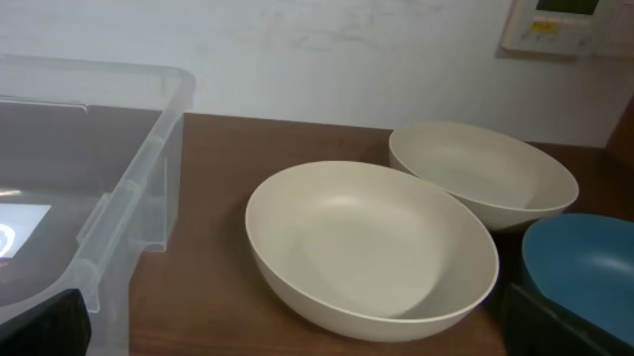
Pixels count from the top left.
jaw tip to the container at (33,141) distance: 37.0 cm
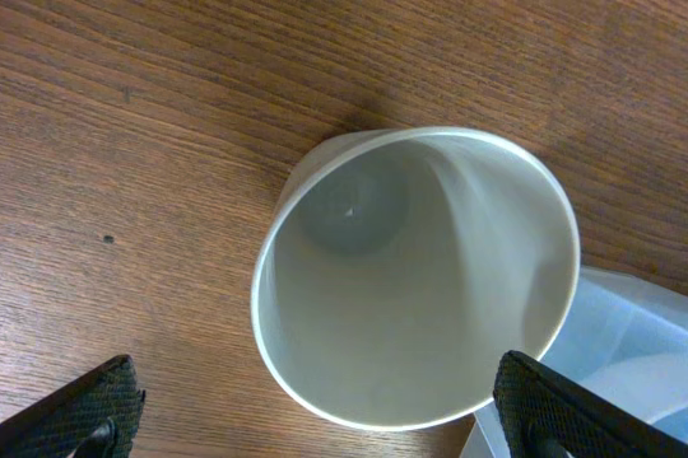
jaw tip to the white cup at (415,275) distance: 7.4 cm
